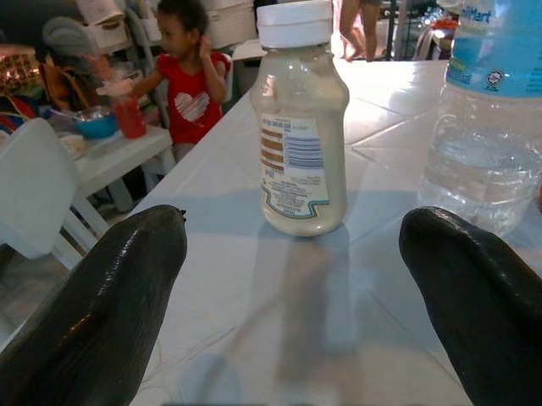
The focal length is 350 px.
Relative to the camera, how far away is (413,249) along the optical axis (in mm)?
93

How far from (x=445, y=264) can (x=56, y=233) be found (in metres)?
0.823

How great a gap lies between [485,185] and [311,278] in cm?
11.4

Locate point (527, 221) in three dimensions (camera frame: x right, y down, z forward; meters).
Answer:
(0.172, 0.013, 0.233)

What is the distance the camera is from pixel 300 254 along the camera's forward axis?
225 millimetres

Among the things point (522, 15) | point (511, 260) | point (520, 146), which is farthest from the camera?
point (520, 146)

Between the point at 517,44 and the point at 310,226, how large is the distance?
5.63 inches

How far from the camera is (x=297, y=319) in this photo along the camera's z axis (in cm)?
18.3

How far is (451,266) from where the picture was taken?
7.6 centimetres

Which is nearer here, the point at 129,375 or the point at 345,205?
the point at 129,375

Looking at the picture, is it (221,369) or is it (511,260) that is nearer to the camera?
(511,260)

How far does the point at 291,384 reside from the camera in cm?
15.4

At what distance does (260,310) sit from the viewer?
0.190 metres

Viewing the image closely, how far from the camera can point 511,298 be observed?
6.0 centimetres

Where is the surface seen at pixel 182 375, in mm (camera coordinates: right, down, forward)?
(-43, 81, 162)

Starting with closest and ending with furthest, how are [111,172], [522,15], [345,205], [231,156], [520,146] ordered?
[522,15]
[520,146]
[345,205]
[231,156]
[111,172]

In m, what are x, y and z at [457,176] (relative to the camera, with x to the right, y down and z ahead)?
(0.107, -0.015, 0.199)

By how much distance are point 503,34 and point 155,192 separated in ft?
0.882

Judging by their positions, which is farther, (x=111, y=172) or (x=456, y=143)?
(x=111, y=172)

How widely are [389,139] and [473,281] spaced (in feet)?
1.044

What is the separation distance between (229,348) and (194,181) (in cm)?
18.2

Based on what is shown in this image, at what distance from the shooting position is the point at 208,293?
0.203 meters

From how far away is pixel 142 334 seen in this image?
0.072m
